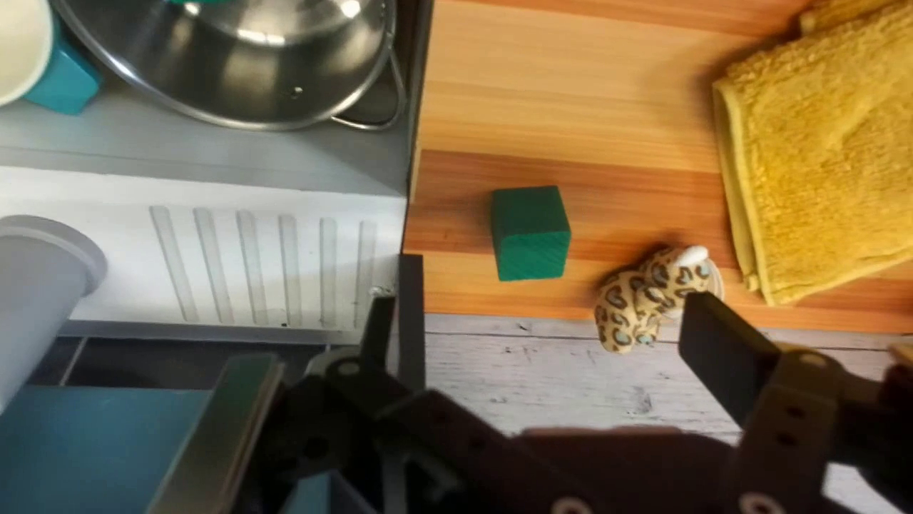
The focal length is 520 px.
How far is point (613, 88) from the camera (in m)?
0.196
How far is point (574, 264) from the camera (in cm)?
26.4
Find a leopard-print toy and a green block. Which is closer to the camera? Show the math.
Leopard-print toy: pixel (620, 310), depth ≈ 25.7 cm
Green block: pixel (531, 232), depth ≈ 21.2 cm
Compare the depths: 21.2 < 25.7
Closer to the camera: green block
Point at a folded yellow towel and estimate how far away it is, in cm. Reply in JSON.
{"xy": [821, 149], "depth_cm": 20.6}
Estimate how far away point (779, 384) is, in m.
0.100
